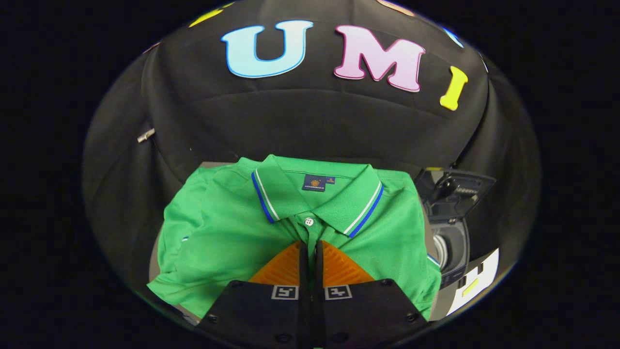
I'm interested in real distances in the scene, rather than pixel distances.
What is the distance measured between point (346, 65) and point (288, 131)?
39.3 centimetres

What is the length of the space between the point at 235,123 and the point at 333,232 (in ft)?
2.126

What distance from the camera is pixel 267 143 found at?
674 millimetres

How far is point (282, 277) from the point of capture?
82mm

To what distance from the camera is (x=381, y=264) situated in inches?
5.10

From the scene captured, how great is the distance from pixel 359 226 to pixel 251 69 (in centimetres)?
62.6

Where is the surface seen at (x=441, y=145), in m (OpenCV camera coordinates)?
(0.726, -0.234, 0.659)

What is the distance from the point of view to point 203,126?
1.847ft

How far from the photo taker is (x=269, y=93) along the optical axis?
19.37 inches

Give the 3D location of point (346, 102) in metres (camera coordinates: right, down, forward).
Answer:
(0.131, -0.354, 0.538)

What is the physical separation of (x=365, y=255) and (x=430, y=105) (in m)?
0.778

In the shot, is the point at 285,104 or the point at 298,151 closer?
the point at 285,104

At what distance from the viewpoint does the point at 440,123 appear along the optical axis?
0.560 m

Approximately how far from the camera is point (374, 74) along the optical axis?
17.09 inches

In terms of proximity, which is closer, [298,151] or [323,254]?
[323,254]

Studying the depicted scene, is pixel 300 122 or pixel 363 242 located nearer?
pixel 363 242

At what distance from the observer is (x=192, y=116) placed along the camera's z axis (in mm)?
503
